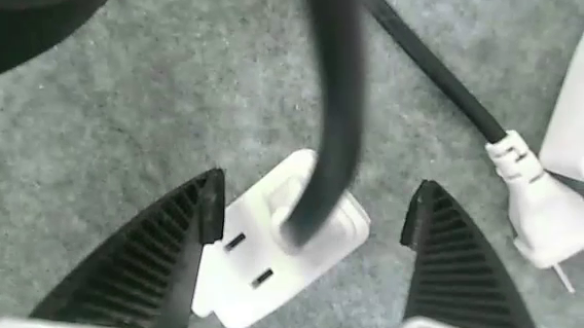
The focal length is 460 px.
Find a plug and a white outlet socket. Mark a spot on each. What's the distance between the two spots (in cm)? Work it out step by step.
Plug: at (533, 197), depth ~ 13.0 cm
White outlet socket: at (270, 266), depth ~ 13.8 cm
Difference across the image ~ 7.7 cm
Depth difference = 13.8 - 13.0 = 0.8 cm
Total distance = sqrt(difference across the image**2 + depth difference**2) = sqrt(7.7**2 + 0.8**2) = 7.7 cm
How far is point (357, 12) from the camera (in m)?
0.131
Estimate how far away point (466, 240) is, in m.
0.101
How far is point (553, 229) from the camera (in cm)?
13.0
